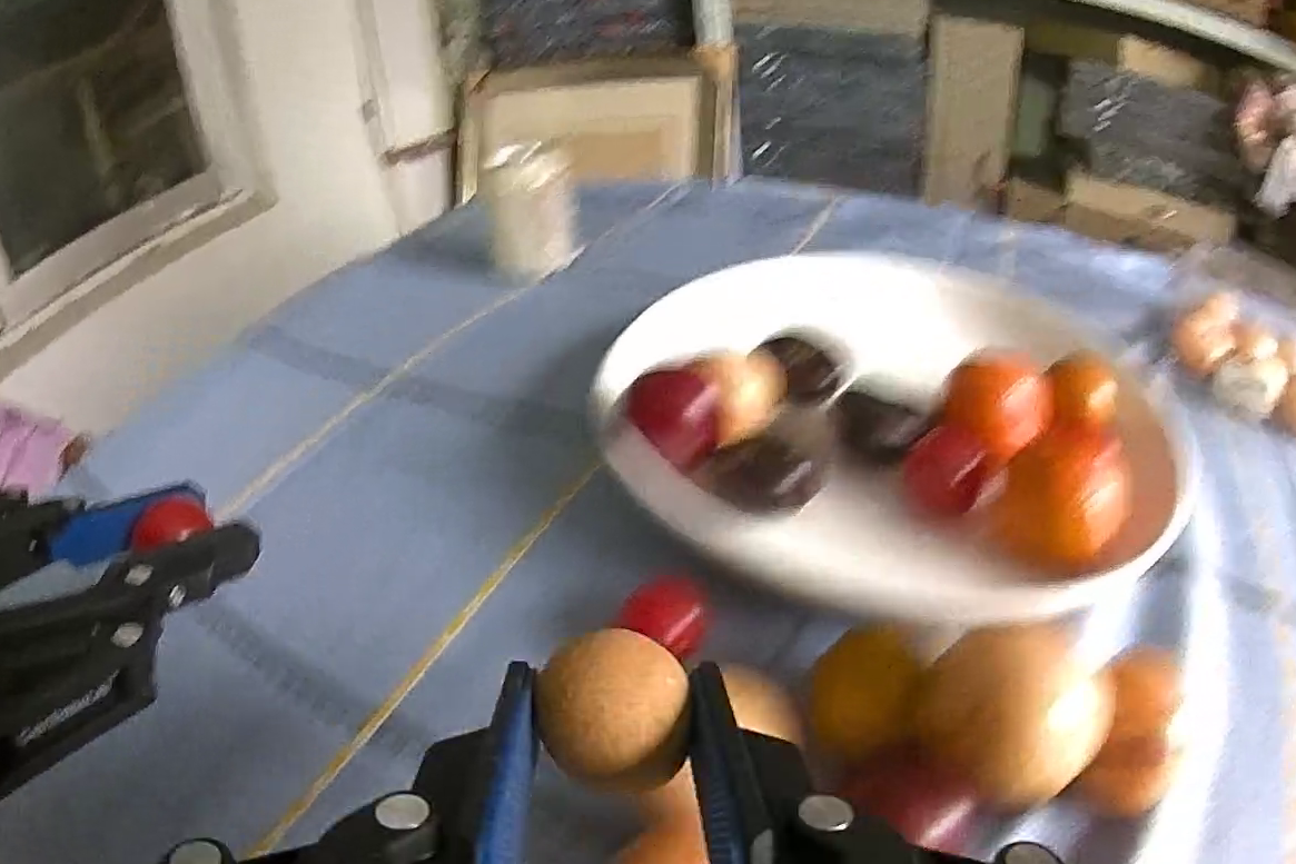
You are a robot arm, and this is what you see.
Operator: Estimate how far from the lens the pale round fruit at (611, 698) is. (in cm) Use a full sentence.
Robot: The estimated depth of the pale round fruit at (611, 698) from the camera is 10.6 cm.
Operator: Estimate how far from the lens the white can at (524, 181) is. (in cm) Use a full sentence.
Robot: The estimated depth of the white can at (524, 181) from the camera is 42.2 cm.
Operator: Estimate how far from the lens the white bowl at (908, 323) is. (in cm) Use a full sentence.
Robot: The estimated depth of the white bowl at (908, 323) from the camera is 33.6 cm.
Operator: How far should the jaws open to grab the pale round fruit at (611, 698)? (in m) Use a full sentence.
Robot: Side to side, the width of the pale round fruit at (611, 698) is about 0.025 m.
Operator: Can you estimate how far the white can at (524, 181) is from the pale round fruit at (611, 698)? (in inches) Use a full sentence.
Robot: The actual distance between the pale round fruit at (611, 698) and the white can at (524, 181) is close to 16.1 in.
